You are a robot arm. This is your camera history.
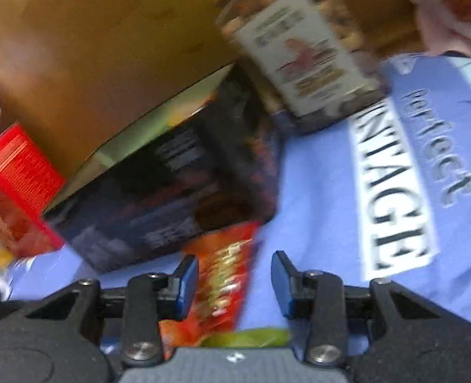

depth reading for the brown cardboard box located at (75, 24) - 0.318 meters
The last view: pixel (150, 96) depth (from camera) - 0.384 meters
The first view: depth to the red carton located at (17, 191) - 0.389 meters
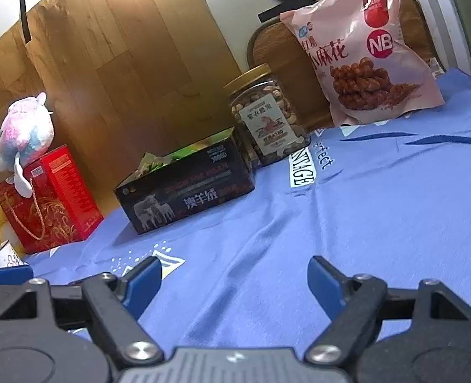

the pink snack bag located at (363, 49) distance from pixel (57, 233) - 0.685 meters
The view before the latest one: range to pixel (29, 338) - 0.051 meters
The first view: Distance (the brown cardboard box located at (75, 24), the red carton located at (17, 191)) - 0.262 meters
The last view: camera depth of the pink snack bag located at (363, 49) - 0.393 meters
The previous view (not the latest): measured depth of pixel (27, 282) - 0.389 meters
